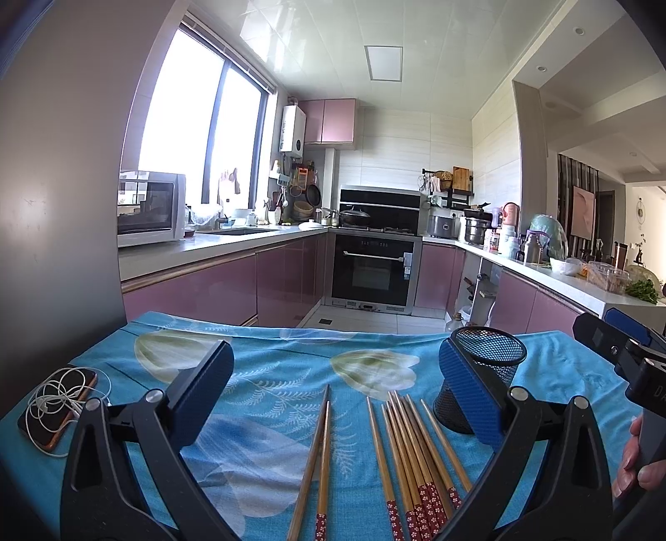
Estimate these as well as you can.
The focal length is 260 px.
<question>How much distance separates the camera from the point at (129, 217)?</question>
<answer>From the lens, the point at (129, 217) is about 60.5 cm away.</answer>
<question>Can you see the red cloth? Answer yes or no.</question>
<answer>No</answer>
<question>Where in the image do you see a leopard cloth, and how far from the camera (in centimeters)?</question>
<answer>I can't answer that: there isn't a leopard cloth in the photo.</answer>
<question>Say the depth of the point at (347, 409).</question>
<answer>The distance from the camera to the point at (347, 409) is 25.7 cm.</answer>
<question>How far back from the lens is the blue floral cloth at (271, 375)?</question>
<answer>By my estimate, the blue floral cloth at (271, 375) is 30.4 cm from the camera.</answer>
